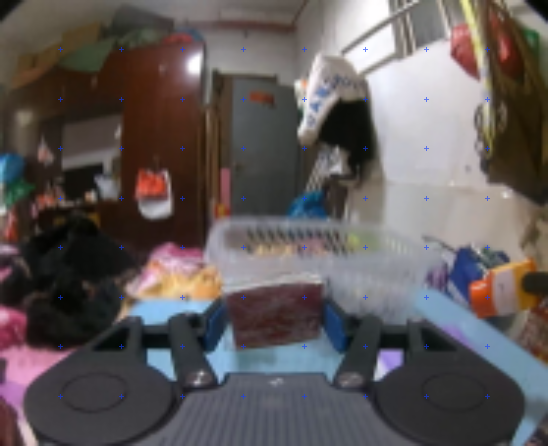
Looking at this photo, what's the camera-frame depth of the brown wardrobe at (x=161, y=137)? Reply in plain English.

From the lens, the brown wardrobe at (x=161, y=137) is about 203 cm away.

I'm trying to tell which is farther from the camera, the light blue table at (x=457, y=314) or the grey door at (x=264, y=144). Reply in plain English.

Looking at the light blue table at (x=457, y=314) and the grey door at (x=264, y=144), the one further back is the grey door.

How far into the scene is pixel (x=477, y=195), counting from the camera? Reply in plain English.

Pixel (x=477, y=195) appears at a camera distance of 70 cm.

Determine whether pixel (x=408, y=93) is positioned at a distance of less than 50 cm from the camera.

No.

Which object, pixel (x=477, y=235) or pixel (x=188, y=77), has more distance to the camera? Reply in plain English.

Of pixel (x=477, y=235) and pixel (x=188, y=77), the one farther from the camera is pixel (x=188, y=77).

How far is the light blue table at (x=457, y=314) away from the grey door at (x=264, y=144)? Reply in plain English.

The light blue table at (x=457, y=314) and the grey door at (x=264, y=144) are 253 cm apart.

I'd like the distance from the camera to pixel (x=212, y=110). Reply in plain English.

Pixel (x=212, y=110) is at a depth of 242 cm.

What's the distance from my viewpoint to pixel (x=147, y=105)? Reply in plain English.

The camera depth at pixel (x=147, y=105) is 191 cm.

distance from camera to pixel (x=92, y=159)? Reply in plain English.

The photo places pixel (x=92, y=159) at a depth of 226 cm.

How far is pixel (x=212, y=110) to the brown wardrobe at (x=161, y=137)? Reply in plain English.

A string stretched from pixel (x=212, y=110) to the brown wardrobe at (x=161, y=137) would measure 70 cm.

